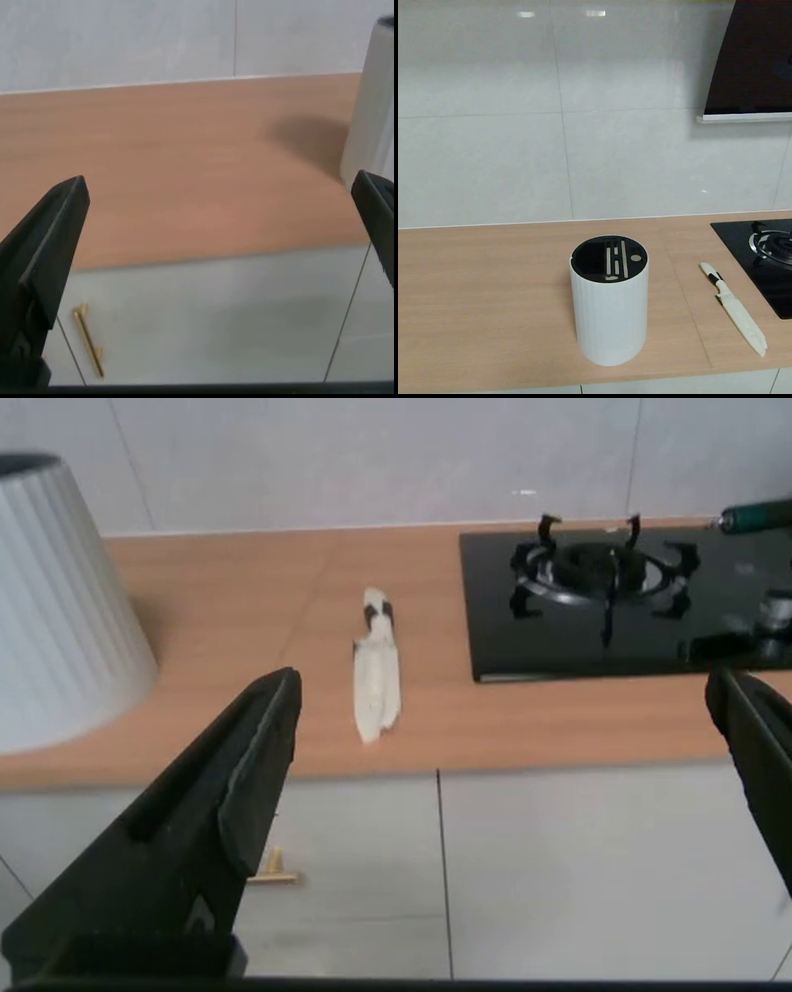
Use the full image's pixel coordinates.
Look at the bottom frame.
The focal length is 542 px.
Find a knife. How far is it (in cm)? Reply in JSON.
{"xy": [375, 683], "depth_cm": 48.3}
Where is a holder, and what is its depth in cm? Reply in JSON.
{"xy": [33, 606], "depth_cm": 39.5}
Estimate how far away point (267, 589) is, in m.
0.67
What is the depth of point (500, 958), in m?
0.71
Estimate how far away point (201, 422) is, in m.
0.83
